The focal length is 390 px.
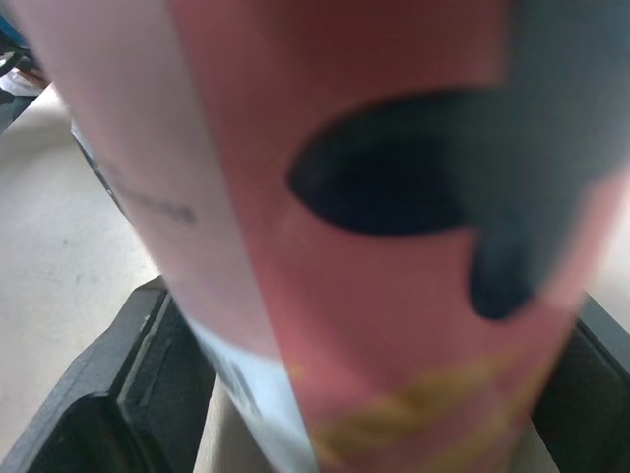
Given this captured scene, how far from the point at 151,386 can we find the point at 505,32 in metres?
0.06

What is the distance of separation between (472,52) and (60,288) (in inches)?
5.66

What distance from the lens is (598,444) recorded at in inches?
2.36

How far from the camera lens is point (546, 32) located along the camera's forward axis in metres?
0.04

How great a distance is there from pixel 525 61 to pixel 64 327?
0.14 meters

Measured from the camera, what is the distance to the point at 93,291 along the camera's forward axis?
12.9 centimetres

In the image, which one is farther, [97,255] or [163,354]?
[97,255]

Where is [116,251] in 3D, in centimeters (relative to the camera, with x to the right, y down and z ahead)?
(-7.4, 0.5, 14.2)

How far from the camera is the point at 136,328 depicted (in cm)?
6.3

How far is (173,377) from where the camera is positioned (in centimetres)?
6.3

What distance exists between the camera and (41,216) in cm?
16.9

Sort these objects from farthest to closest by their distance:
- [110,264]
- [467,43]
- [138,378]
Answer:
1. [110,264]
2. [138,378]
3. [467,43]

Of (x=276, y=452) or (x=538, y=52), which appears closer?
(x=538, y=52)

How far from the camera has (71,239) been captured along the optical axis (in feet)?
0.50

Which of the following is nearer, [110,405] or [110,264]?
[110,405]

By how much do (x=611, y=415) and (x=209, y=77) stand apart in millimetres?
77

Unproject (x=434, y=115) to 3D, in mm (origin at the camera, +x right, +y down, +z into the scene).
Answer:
(16, -17, 53)

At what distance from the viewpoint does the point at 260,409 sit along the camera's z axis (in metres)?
0.07

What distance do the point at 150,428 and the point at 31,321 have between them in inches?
3.64

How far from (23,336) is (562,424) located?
0.14 metres

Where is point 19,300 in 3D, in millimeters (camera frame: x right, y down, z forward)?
(-101, 21, 129)

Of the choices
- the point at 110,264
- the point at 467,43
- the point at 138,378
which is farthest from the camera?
the point at 110,264

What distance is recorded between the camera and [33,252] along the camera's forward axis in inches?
5.84
